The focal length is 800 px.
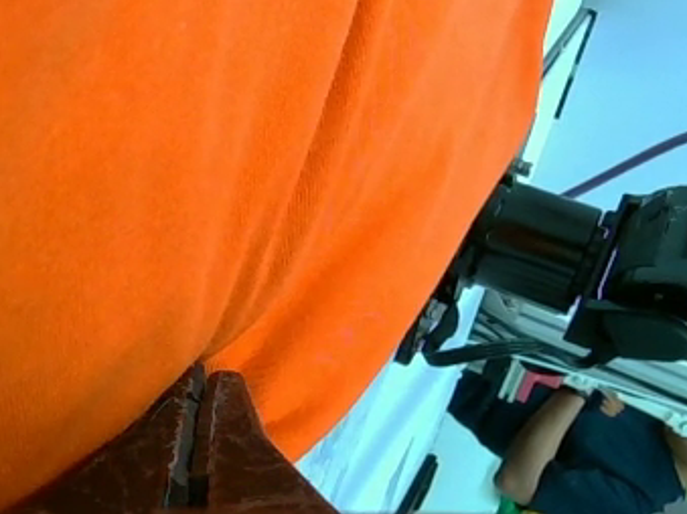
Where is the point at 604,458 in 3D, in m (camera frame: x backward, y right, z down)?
(-1.858, 0.583, 0.456)

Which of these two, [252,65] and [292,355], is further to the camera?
[292,355]

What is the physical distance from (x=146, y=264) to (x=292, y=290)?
2.17 inches

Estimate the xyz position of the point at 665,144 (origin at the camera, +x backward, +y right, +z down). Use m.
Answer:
(-0.703, 0.264, -0.092)

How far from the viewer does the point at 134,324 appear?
0.374 feet

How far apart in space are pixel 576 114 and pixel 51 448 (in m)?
0.678

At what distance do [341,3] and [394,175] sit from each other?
5.6cm

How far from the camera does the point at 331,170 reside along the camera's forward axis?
6.20 inches

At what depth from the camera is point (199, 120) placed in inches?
4.55

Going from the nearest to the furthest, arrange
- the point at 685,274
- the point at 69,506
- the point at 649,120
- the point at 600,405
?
the point at 69,506, the point at 685,274, the point at 649,120, the point at 600,405

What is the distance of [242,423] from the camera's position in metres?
0.109

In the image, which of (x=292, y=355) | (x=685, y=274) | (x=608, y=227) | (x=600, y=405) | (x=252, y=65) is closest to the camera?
(x=252, y=65)

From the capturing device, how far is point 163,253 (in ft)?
0.381

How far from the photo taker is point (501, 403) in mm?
1930

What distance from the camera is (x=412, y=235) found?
0.660 feet

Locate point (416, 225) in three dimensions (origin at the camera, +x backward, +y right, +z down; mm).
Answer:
(-202, 17, -8)

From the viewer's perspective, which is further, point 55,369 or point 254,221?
point 254,221

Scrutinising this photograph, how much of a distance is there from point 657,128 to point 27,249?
27.15 inches

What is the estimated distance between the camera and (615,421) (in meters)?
1.933

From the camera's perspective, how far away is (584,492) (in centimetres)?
179.1

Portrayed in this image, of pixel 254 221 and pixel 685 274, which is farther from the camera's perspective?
pixel 685 274

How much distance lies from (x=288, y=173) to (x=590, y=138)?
631 mm
